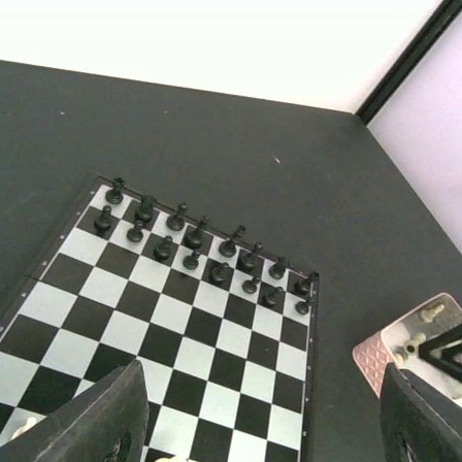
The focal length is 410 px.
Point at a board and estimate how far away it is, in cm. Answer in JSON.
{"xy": [227, 360], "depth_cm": 36.5}
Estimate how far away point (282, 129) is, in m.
0.68
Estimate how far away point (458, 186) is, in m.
0.77
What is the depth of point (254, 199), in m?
0.54
